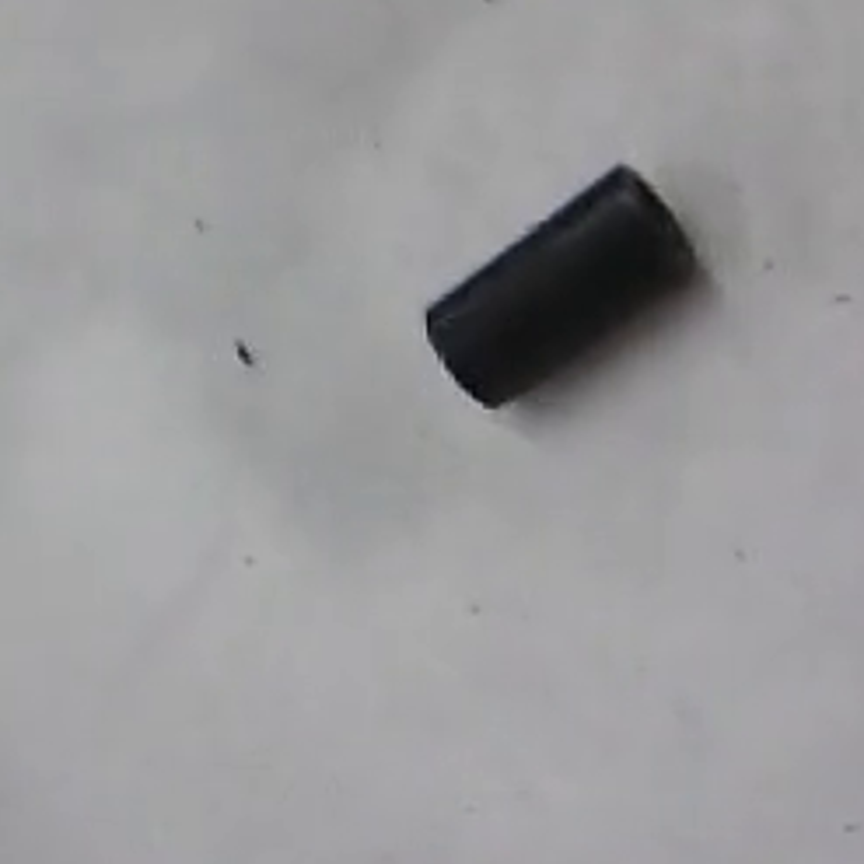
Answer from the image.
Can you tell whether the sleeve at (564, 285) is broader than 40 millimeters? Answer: No
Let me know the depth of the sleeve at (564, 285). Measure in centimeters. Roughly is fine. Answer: 21
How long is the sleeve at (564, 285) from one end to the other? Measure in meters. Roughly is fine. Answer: 0.03
